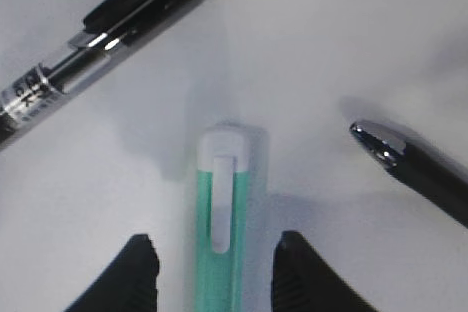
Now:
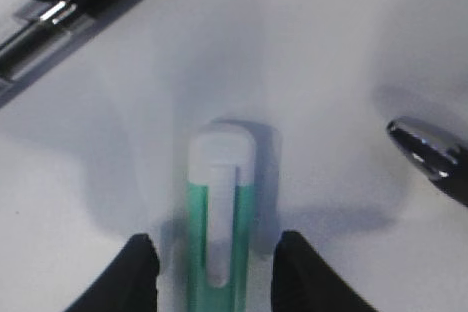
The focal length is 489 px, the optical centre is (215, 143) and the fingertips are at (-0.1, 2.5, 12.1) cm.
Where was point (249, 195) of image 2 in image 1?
[244, 179]
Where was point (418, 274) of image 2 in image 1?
[382, 249]
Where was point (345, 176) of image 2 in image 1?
[319, 167]
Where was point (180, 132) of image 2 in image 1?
[190, 133]
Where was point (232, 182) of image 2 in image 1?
[231, 169]
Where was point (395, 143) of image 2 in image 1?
[356, 140]
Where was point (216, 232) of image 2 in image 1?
[219, 208]
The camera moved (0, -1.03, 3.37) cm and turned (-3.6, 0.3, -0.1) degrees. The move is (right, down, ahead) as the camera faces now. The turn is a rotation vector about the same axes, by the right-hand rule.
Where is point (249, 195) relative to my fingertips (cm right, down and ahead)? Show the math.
Same point in image 1: (244, 179)
Lens distortion: small
Corrected for the turn = (244, 179) rotated by (3.6, -0.3, 0.1) degrees = (241, 148)
Shift in y = 148 − 195 = -47 px
Pixels from centre = 148 − 143 = 5 px
Depth = (focal length × move down − pixels from centre × move ahead) / shift = (489 × (-1.03) − 5 × 3.37) / (-47) = (-503.67 − 16.85) / (-47) = -520.52 / (-47) = 11.1 cm
Right of the camera = (x − centre x) × depth / focal length = (249 − 215) × 11.1 / 489 = 0.8 cm
Down from the camera = (y − centre y) × depth / focal length = (195 − 143) × 11.1 / 489 = 1.2 cm
From the fingertips = (right, down, depth) − fingertips = (0.8, 1.2, 11.1) − (-0.1, 2.5, 12.1) = (0.9, -1.3, -1.0) cm
Between the fingers? maybe
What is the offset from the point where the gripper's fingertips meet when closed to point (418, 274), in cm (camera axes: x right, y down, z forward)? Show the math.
Same point in image 1: (382, 249)
Lens distortion: small
Corrected for the turn = (382, 249) rotated by (3.6, -0.3, 0.1) degrees = (377, 217)
Shift in y = 217 − 274 = -57 px
Pixels from centre = 217 − 143 = 74 px
Depth = (focal length × move down − pixels from centre × move ahead) / shift = (489 × (-1.03) − 74 × 3.37) / (-57) = (-503.67 − 249.38) / (-57) = -753.05 / (-57) = 13.2 cm
Right of the camera = (x − centre x) × depth / focal length = (418 − 215) × 13.2 / 489 = 5.5 cm
Down from the camera = (y − centre y) × depth / focal length = (274 − 143) × 13.2 / 489 = 3.5 cm
From the fingertips = (right, down, depth) − fingertips = (5.5, 3.5, 13.2) − (-0.1, 2.5, 12.1) = (5.6, 1.0, 1.1) cm
Between the fingers? no
